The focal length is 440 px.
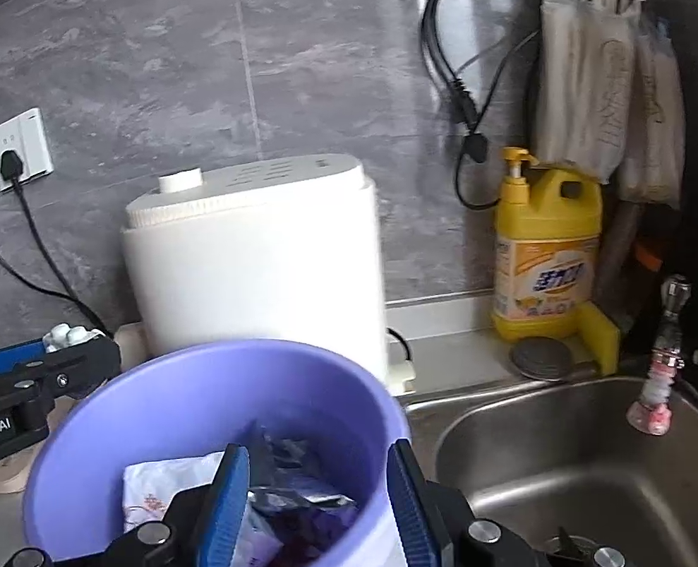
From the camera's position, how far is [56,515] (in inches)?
6.18

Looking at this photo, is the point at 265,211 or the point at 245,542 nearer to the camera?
the point at 245,542

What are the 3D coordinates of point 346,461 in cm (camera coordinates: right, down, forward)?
(0.0, 11.0, 25.3)

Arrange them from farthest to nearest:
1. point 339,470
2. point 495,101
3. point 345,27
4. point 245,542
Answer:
1. point 495,101
2. point 345,27
3. point 339,470
4. point 245,542

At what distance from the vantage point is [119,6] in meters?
0.378

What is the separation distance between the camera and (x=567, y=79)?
1.368 ft

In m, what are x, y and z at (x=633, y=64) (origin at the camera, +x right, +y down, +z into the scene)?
(0.347, -0.278, 0.395)

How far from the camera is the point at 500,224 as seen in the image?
491 mm

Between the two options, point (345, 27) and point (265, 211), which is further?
point (345, 27)

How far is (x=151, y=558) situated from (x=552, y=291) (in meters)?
0.523

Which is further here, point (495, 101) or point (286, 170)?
point (495, 101)

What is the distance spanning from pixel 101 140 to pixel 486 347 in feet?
1.765

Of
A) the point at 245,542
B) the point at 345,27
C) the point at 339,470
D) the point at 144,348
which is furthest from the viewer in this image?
the point at 345,27

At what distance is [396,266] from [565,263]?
0.704 ft

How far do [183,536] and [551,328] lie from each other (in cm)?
53.1

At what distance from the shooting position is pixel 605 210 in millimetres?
513

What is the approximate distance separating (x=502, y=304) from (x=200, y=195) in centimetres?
38.4

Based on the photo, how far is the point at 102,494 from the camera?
208 millimetres

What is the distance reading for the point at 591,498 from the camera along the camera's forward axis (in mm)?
455

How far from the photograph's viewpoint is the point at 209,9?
402 mm

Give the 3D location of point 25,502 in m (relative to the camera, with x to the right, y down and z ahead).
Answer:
(-0.153, 0.099, 0.144)

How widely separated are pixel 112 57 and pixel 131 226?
0.928 feet

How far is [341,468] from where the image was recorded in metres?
0.259
